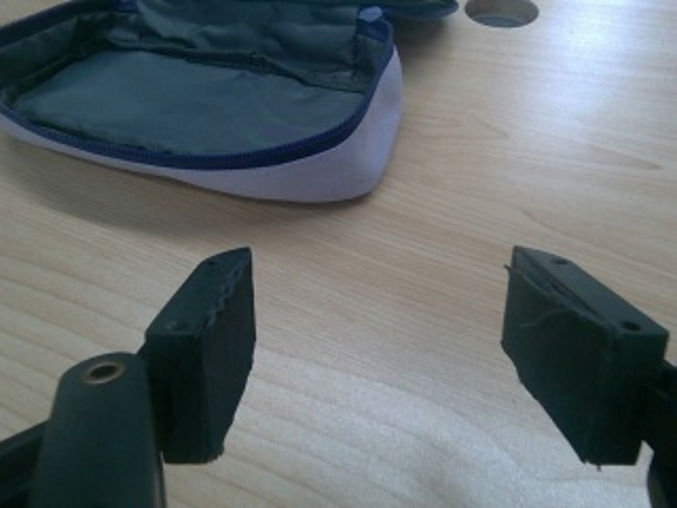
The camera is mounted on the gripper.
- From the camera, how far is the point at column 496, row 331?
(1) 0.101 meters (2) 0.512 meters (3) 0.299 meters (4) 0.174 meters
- (4) 0.174 meters
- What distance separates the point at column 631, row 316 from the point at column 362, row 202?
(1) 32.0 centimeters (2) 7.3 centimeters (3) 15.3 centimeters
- (3) 15.3 centimeters
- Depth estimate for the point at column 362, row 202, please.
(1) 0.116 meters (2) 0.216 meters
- (2) 0.216 meters
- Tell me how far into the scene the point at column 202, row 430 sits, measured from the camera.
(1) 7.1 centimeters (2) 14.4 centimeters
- (1) 7.1 centimeters
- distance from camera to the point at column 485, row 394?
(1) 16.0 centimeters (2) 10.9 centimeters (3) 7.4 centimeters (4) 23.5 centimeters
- (1) 16.0 centimeters
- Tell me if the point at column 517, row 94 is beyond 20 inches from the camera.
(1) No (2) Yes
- (1) No
